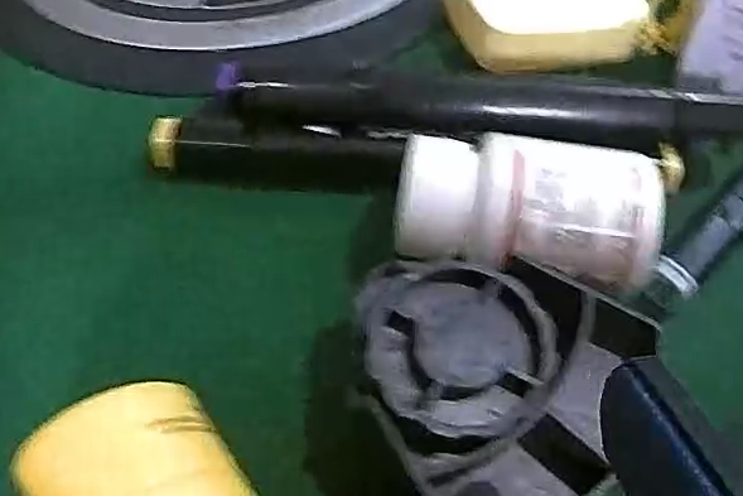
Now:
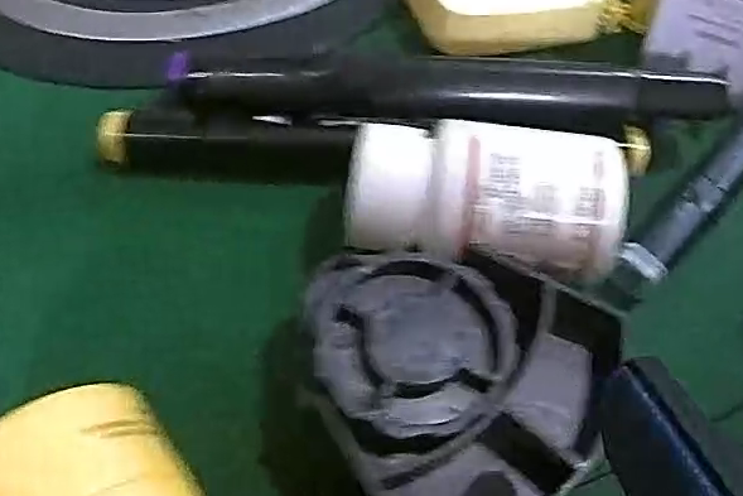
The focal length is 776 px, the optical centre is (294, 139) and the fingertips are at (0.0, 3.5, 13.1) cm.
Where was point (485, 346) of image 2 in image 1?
[528, 352]
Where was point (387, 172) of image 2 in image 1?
[434, 184]
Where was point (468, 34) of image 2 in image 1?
[509, 52]
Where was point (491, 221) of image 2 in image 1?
[534, 232]
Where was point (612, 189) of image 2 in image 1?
[650, 205]
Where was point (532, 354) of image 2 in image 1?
[572, 361]
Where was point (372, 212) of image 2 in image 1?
[420, 222]
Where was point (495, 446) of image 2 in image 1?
[533, 448]
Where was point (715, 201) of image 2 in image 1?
out of view
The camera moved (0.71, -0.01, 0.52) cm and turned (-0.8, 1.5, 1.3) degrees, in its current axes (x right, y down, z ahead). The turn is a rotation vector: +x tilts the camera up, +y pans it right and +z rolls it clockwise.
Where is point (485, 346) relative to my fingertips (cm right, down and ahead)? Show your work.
Same point in image 1: (528, 352)
Lens distortion: too large to triangulate
Depth by eye ~ 14.3 cm
Right of the camera ~ 3.7 cm
Down from the camera ~ 4.0 cm
From the fingertips = (right, down, depth) - fingertips = (3.7, 4.0, 14.3) - (0.0, 3.5, 13.1) = (3.7, 0.5, 1.2) cm
Between the fingers? maybe
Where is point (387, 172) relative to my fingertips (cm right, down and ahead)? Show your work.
Same point in image 1: (434, 184)
Lens distortion: small
Without the rotation = (434, 184) rotated by (0.8, -1.5, -1.3) degrees = (414, 170)
Shift in x = 414 - 387 = 27 px
Pixels from centre = 414 - 294 = 120 px
Depth = (focal length * move right - pixels from centre * move ahead) / shift = (776 * 0.71 - 120 * 0.52) / 27 = (550.96 - 62.4) / 27 = 488.56 / 27 = 18.1 cm
Right of the camera = (x - centre x) * depth / focal length = (387 - 294) * 18.1 / 776 = 2.2 cm
Down from the camera = (y - centre y) * depth / focal length = (172 - 139) * 18.1 / 776 = 0.8 cm
From the fingertips = (right, down, depth) - fingertips = (2.2, 0.8, 18.1) - (0.0, 3.5, 13.1) = (2.2, -2.7, 5.0) cm
Between the fingers? no
